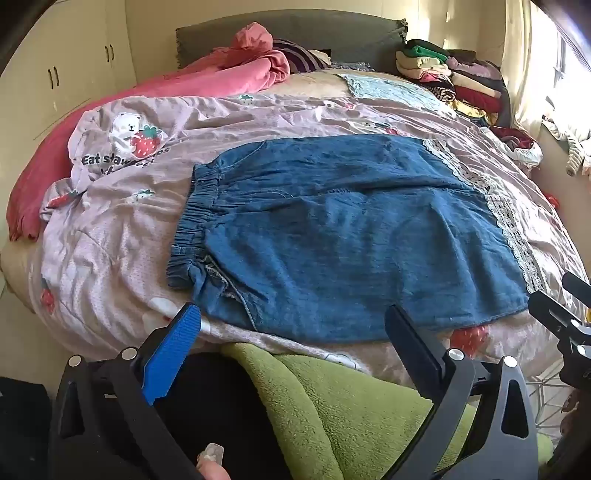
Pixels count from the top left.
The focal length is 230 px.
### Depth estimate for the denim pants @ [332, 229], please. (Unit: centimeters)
23.8 cm.

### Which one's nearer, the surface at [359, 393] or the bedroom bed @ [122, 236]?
That's the surface at [359, 393].

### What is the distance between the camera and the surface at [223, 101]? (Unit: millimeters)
About 514 mm from the camera.

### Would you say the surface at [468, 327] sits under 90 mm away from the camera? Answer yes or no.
No

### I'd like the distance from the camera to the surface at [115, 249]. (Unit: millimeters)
That's 233 mm.

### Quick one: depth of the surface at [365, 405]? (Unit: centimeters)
12.6 cm, roughly.

